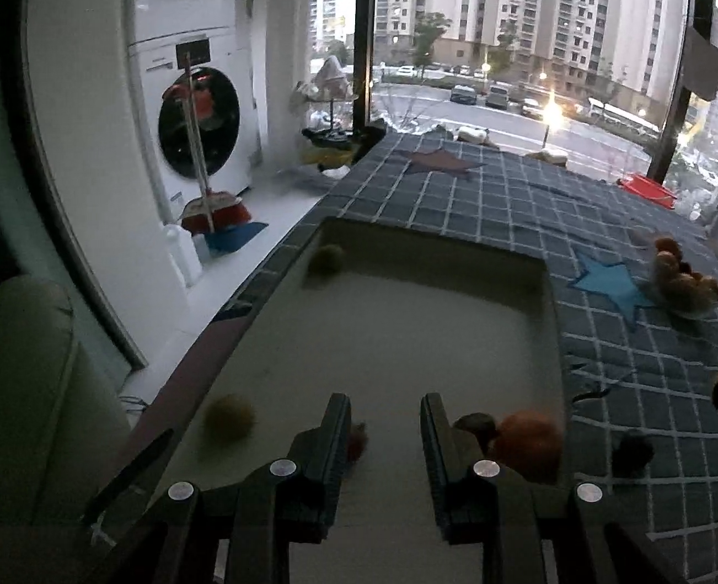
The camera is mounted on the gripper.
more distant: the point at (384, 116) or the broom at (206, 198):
The point at (384, 116).
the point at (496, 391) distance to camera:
0.21 metres.
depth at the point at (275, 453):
0.18 metres.
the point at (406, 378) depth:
0.22 metres.
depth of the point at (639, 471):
0.15 metres.
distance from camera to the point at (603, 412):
0.19 metres.
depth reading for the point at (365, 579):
0.12 metres.
